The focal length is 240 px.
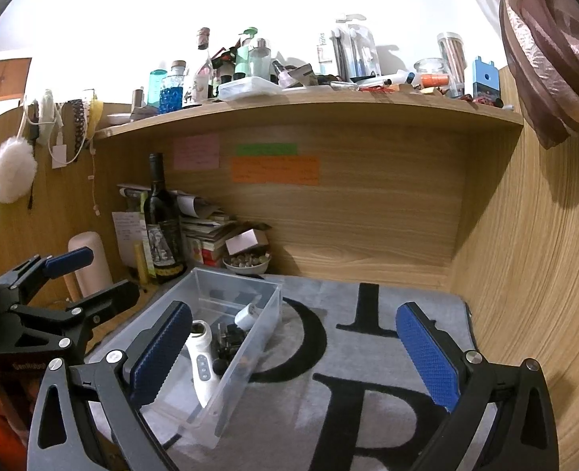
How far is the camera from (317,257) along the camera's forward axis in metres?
0.56

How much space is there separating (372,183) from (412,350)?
43.6 centimetres

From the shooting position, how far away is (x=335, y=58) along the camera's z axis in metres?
0.37

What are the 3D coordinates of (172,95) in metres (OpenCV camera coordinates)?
(-0.207, -0.245, 0.344)

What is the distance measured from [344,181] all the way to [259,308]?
303 millimetres

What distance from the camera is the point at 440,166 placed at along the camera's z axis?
41.9cm

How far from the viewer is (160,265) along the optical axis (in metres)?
0.45

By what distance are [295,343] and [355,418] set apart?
0.15 metres

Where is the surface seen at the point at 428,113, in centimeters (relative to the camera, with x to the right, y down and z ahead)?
(18.5, -16.3, 26.0)

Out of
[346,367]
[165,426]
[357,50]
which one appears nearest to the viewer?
[165,426]

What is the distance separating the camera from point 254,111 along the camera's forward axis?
0.31 m

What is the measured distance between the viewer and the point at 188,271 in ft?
1.59

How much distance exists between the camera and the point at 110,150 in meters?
0.45

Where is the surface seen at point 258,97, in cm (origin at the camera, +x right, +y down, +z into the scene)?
(-4.0, -17.5, 27.6)

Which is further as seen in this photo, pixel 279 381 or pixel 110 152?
pixel 110 152

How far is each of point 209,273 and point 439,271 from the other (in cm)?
48.8

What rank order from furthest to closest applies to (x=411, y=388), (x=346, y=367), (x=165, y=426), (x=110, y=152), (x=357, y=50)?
(x=110, y=152) > (x=357, y=50) > (x=346, y=367) > (x=411, y=388) > (x=165, y=426)

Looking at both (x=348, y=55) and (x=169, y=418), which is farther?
(x=348, y=55)

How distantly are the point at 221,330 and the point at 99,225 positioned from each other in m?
0.39

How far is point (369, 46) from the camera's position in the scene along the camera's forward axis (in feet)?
1.16

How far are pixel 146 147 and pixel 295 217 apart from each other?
0.46m

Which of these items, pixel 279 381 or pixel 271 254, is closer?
pixel 279 381

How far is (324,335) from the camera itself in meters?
0.36
